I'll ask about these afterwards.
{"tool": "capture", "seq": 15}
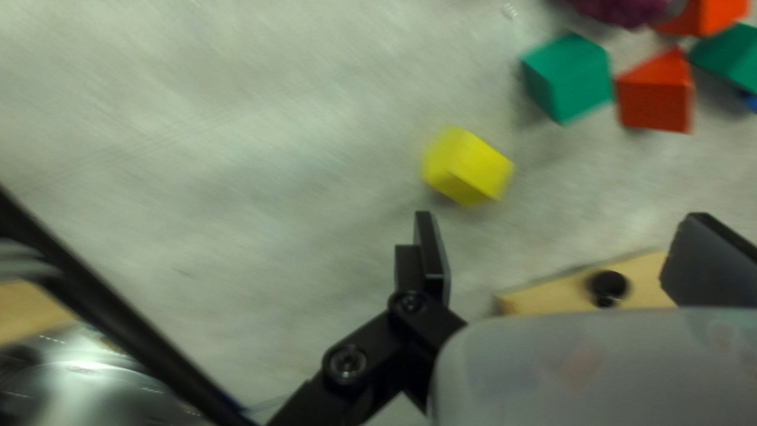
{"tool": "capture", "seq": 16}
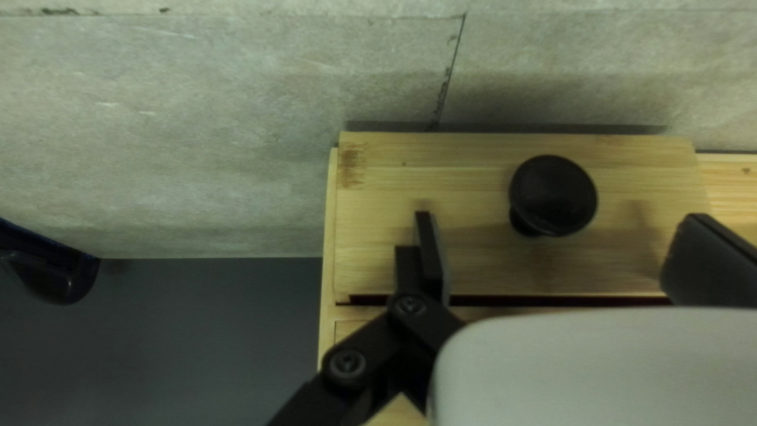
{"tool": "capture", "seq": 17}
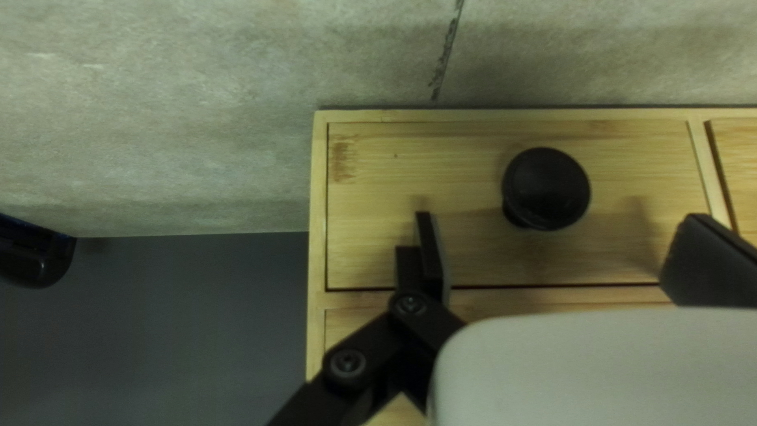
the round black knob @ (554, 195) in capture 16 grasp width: 3 cm
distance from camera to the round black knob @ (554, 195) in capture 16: 16 cm
